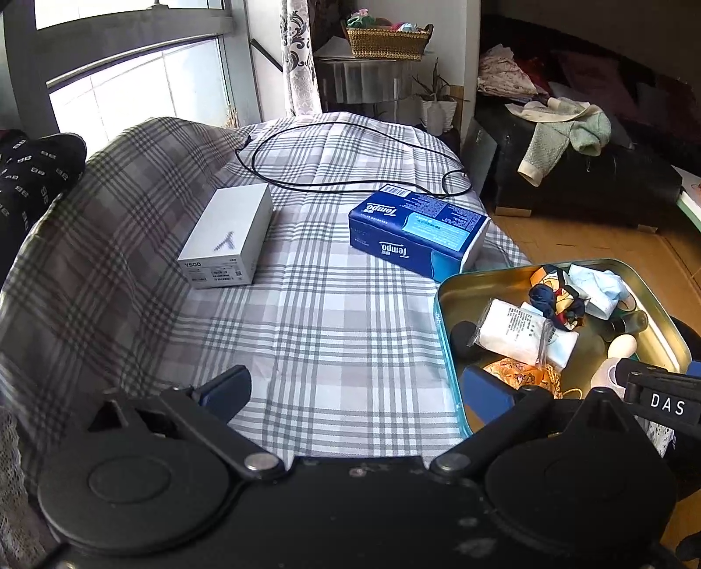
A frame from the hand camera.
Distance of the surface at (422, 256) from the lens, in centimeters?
38.3 cm, roughly.
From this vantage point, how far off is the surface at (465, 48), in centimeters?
97.6 cm from the camera.
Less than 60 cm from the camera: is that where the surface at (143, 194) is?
yes
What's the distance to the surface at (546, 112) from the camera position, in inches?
About 37.2 in from the camera.
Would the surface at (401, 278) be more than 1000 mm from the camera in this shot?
no
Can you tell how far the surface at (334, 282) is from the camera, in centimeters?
It's about 40.5 cm away.
